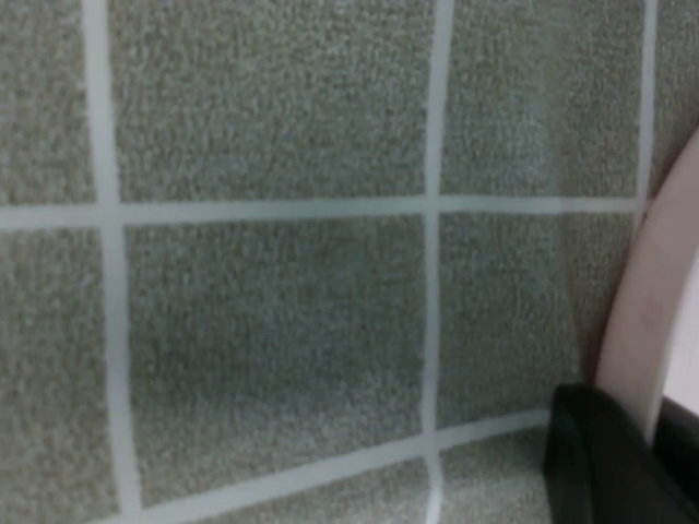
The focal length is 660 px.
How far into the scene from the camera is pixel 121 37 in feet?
0.25

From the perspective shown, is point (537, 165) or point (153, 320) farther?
point (537, 165)

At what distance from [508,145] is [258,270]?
0.04 metres

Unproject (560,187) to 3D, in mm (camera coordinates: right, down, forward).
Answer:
(35, -13, 107)

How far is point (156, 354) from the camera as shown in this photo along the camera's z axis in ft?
0.27

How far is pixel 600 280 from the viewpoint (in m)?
0.11

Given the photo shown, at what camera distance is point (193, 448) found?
86 millimetres

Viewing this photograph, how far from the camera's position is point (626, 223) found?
11.4 centimetres

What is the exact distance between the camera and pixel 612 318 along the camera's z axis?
112 millimetres

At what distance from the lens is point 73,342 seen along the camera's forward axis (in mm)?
78

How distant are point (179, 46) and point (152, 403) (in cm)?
4.4

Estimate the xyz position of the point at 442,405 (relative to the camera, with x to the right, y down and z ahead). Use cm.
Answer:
(1.5, 2.1, 10.2)

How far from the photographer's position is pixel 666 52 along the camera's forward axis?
11.3cm

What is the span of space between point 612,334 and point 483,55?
0.05 meters

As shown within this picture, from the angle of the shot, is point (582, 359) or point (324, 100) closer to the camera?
point (324, 100)

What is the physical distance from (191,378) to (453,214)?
0.146 feet

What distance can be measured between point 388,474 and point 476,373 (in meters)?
0.02

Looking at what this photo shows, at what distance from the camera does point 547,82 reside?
10.3 centimetres

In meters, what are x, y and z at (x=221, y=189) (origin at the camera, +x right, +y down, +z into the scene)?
(-0.016, -0.010, 0.083)

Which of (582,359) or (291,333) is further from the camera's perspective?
(582,359)
